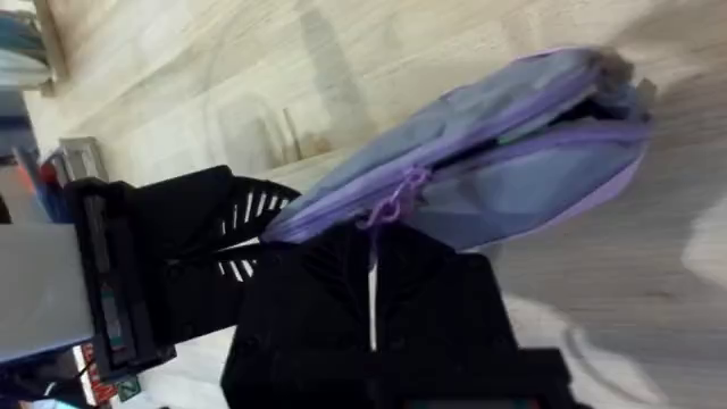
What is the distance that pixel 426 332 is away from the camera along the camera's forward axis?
11.6cm

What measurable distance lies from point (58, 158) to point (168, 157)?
203mm

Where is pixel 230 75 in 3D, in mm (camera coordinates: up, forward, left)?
(113, 381, 127)

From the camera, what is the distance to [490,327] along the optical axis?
0.385 ft

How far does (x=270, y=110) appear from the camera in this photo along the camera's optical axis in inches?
14.15

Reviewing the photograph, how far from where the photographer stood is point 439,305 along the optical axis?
125mm

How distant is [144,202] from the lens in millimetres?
222

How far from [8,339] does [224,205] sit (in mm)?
106

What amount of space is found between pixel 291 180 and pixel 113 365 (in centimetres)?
19.9

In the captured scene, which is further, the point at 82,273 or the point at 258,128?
the point at 258,128

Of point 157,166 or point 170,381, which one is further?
point 170,381

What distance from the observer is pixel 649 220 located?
214 millimetres

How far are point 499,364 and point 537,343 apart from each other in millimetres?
185

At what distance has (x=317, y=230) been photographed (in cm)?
22.3

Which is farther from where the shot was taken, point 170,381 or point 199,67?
point 170,381

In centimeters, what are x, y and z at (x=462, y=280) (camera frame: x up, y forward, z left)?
(-2.6, 13.4, -3.0)

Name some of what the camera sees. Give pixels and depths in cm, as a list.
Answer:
- bag [499, 148]: 18.0 cm

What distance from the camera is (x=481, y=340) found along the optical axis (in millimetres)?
113
